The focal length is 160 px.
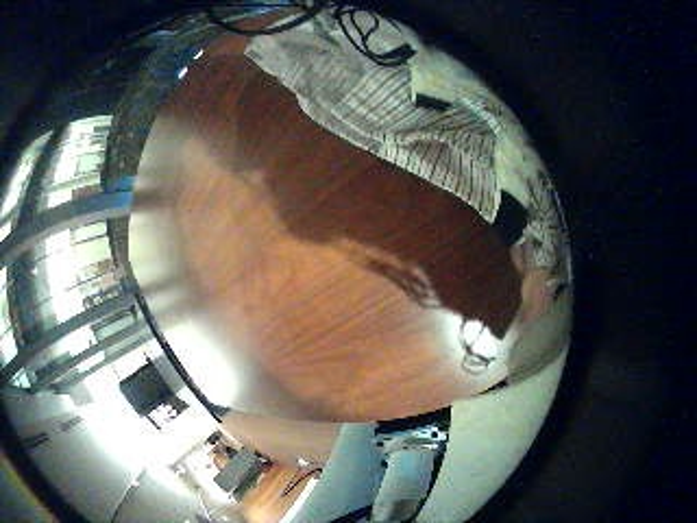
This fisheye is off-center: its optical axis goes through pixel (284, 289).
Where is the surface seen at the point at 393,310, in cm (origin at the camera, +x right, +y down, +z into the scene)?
(7.6, 1.4, 10.0)

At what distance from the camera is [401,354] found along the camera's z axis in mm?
105

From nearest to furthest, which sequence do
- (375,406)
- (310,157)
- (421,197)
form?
(421,197) → (310,157) → (375,406)

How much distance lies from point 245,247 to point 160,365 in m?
1.351

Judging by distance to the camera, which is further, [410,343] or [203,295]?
[203,295]

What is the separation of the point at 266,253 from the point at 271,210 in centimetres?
3.7

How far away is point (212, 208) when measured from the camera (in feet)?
0.512

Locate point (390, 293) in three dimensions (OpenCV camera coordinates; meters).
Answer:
(0.073, 0.002, 0.098)

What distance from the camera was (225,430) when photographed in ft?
13.256

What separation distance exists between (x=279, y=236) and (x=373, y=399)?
0.591 feet

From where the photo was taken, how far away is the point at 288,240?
125mm

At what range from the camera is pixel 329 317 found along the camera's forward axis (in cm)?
12.9

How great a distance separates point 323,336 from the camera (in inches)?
5.45

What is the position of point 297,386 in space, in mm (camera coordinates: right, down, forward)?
(17, 119, 182)

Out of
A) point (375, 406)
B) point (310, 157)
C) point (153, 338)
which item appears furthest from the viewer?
point (153, 338)

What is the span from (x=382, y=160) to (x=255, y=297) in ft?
0.508

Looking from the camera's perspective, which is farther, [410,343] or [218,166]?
[218,166]

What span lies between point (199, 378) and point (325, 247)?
487mm

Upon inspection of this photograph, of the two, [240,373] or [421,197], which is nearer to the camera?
[421,197]

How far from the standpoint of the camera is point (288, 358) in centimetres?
17.1

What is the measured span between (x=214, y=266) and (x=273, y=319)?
0.310ft

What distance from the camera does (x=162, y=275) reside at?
0.293 metres

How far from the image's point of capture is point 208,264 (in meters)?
0.191
